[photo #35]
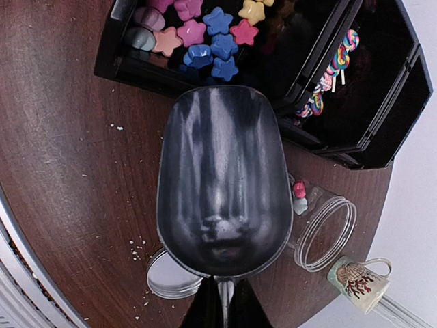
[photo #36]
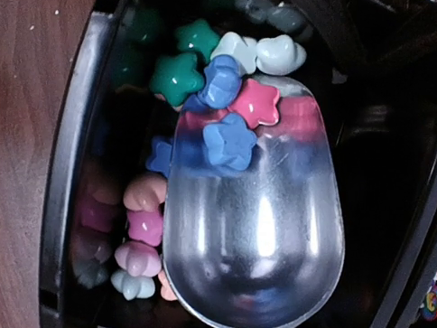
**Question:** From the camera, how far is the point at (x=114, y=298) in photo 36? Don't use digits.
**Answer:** fourteen centimetres

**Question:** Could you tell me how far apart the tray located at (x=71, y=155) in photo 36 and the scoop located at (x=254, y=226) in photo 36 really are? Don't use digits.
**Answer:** six centimetres

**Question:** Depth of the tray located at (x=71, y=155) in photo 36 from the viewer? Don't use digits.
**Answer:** eight centimetres

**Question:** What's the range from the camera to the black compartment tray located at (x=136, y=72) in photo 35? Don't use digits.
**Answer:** thirteen centimetres

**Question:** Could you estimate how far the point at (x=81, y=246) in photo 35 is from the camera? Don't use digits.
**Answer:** nineteen centimetres

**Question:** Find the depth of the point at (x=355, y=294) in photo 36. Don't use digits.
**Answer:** ten centimetres

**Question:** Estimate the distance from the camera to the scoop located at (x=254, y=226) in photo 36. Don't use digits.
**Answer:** ten centimetres

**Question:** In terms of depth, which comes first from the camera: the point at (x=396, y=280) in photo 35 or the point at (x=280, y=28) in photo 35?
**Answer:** the point at (x=280, y=28) in photo 35

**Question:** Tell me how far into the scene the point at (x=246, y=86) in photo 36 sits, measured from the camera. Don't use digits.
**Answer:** twelve centimetres

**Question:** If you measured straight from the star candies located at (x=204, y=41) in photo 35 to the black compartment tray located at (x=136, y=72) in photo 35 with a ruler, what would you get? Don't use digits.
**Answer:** six centimetres

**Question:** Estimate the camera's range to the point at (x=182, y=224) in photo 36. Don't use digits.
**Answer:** ten centimetres

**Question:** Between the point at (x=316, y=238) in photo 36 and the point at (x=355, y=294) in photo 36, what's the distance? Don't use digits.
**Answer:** four centimetres

